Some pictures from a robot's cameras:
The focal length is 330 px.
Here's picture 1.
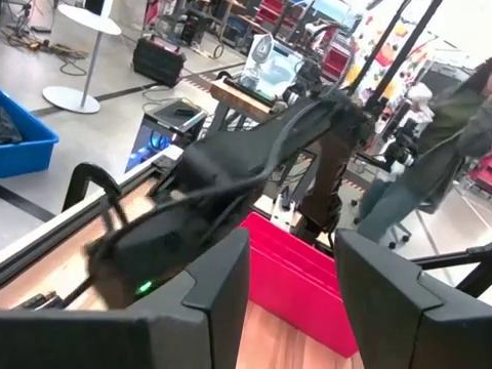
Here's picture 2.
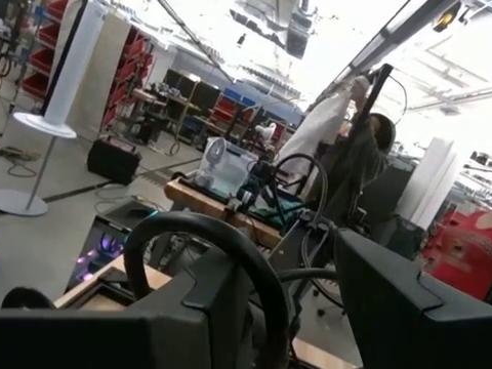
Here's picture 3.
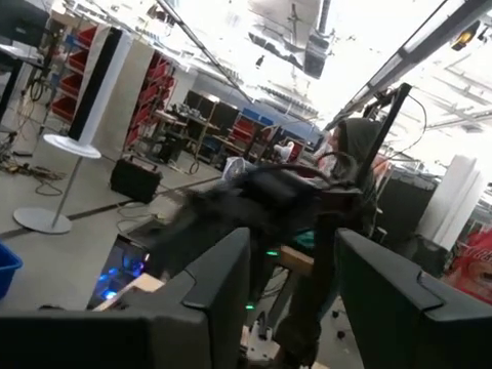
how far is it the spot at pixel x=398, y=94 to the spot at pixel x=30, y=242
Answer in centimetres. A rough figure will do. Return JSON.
{"value_cm": 260}

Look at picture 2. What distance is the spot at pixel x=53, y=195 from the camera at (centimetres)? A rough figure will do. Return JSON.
{"value_cm": 308}

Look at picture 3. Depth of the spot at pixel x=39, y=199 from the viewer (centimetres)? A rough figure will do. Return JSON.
{"value_cm": 311}

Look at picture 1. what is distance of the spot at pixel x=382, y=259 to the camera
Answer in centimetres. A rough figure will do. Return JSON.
{"value_cm": 8}

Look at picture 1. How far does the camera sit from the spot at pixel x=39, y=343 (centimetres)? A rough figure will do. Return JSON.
{"value_cm": 4}

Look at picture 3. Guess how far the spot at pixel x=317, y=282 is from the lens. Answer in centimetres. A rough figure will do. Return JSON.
{"value_cm": 63}

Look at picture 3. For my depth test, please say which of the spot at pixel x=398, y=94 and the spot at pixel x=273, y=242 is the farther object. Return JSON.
{"value": "spot at pixel x=398, y=94"}

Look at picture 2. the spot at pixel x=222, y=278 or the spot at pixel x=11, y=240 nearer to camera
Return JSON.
{"value": "spot at pixel x=222, y=278"}

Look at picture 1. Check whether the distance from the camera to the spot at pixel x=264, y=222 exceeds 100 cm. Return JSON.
{"value": false}

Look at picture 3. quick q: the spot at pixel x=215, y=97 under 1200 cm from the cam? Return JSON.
{"value": true}

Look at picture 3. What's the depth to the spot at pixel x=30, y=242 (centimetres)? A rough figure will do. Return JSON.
{"value_cm": 243}

